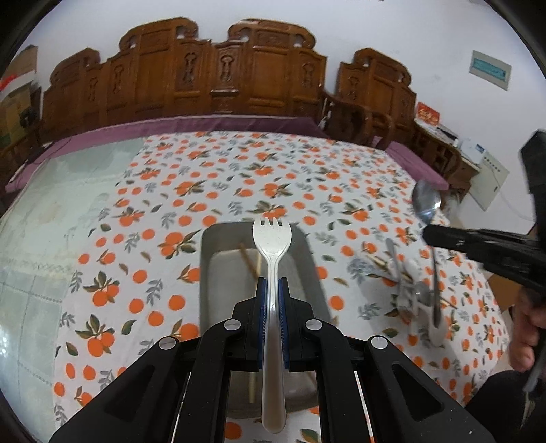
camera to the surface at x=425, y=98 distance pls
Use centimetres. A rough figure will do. 110cm
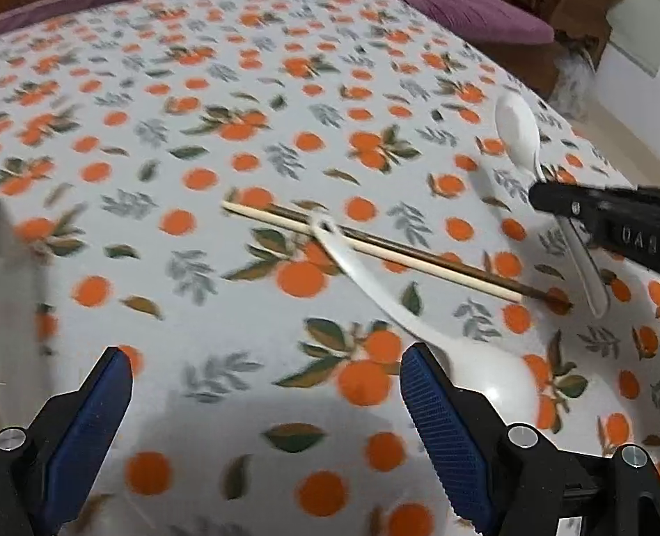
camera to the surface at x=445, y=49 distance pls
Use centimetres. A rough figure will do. 47cm
